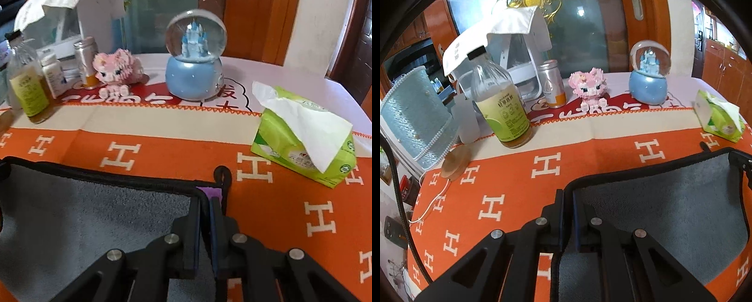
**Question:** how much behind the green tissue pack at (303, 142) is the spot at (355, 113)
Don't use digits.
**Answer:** sixteen centimetres

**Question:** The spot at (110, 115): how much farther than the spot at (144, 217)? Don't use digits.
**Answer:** twelve centimetres

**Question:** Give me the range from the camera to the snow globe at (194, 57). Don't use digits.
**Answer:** twenty-seven centimetres

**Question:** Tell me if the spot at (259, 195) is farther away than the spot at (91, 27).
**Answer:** nope

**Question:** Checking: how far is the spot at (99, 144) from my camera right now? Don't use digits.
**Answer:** twenty-five centimetres

